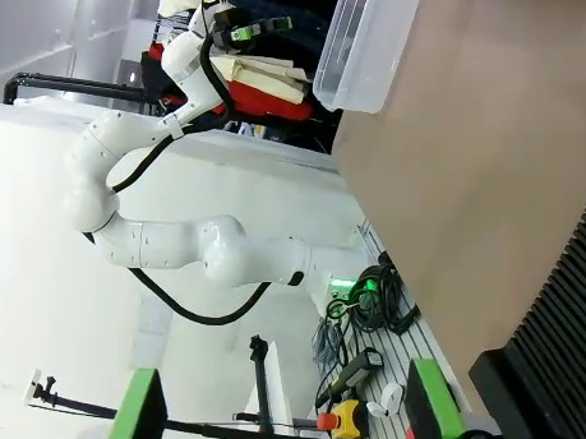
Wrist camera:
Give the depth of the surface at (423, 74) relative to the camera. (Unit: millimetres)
719

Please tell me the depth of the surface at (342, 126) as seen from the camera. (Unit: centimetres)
108.1

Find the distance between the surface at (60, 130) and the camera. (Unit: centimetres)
187.5

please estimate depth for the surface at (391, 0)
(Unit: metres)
0.747

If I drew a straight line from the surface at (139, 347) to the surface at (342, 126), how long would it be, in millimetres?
1948

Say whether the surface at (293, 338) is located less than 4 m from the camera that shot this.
yep

